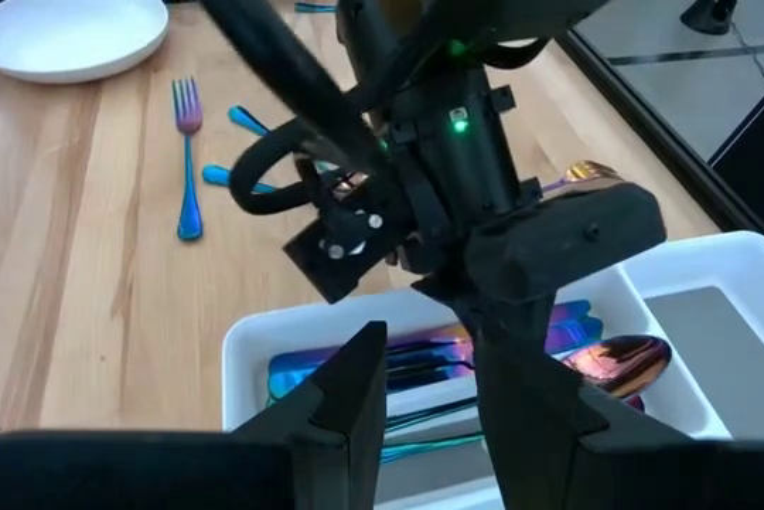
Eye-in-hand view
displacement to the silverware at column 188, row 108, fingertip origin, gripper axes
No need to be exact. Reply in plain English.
Should be 0.21 meters to the left, 0.03 meters up and 0.39 meters forward.
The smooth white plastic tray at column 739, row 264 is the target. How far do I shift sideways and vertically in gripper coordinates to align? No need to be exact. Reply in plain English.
Aligning the claw with the smooth white plastic tray at column 739, row 264 in the tool frame takes 0.25 meters to the right and 0.07 meters down.
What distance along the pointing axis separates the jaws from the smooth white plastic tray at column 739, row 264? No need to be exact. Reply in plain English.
Something like 0.22 meters.
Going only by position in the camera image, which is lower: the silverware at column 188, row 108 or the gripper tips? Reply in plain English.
The gripper tips are lower in the camera image.
